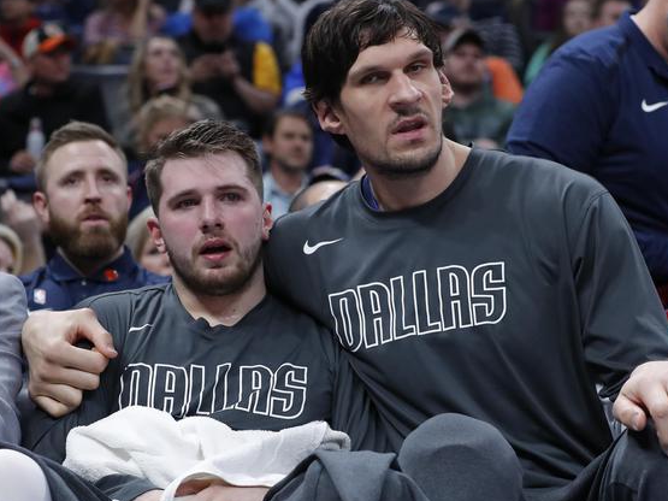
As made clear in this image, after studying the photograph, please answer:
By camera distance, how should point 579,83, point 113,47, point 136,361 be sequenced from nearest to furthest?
point 136,361
point 579,83
point 113,47

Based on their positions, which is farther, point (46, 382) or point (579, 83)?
point (579, 83)

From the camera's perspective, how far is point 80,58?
613 inches

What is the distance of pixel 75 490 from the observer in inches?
178

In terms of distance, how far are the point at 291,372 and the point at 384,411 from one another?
22cm

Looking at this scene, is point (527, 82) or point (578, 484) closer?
point (578, 484)

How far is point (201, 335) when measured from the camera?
5.57 meters

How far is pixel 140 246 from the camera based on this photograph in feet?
29.9

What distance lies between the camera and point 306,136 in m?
11.9

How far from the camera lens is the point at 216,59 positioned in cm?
1397

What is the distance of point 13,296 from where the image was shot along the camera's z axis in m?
5.76

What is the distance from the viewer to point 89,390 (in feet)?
17.7

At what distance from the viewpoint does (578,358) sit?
16.9 feet

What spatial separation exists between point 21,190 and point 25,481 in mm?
7838

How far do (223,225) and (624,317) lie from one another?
40.3 inches

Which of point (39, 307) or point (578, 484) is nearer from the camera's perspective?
point (578, 484)

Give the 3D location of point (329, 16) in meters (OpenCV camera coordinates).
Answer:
(-0.01, -0.50, 5.51)

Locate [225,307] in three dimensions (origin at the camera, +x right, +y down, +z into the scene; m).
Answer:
(-0.24, 0.12, 5.66)

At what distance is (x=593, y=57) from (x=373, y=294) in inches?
63.7

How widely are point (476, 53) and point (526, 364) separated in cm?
810

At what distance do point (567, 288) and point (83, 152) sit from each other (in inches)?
114

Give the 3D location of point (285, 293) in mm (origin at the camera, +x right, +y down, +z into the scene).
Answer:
(-105, 94, 5708)

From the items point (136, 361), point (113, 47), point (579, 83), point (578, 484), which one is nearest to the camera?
point (578, 484)
